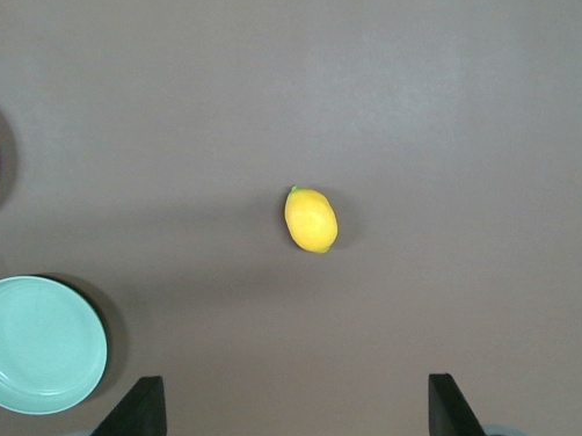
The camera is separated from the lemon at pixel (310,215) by 552 mm.
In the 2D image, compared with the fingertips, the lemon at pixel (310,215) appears higher.
